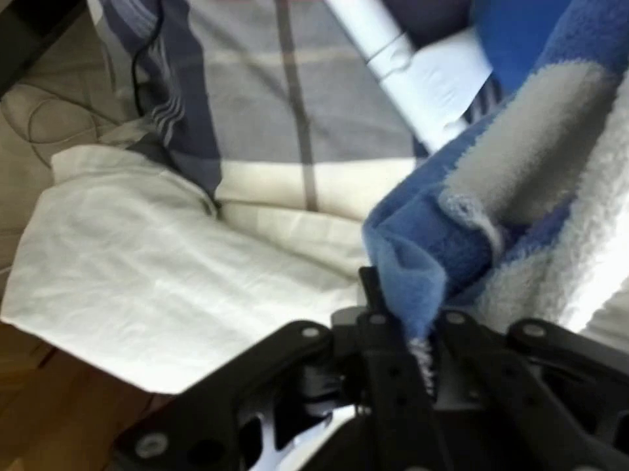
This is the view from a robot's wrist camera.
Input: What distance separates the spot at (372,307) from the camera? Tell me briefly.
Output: Around 139 mm.
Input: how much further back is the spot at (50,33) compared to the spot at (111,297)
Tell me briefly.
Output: The spot at (50,33) is farther by 468 mm.
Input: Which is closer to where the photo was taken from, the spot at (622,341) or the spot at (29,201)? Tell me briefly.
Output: The spot at (622,341) is closer to the camera.
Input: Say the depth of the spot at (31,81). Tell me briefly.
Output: The depth is 956 mm.
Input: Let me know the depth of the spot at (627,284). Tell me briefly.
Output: It's roughly 375 mm from the lens.
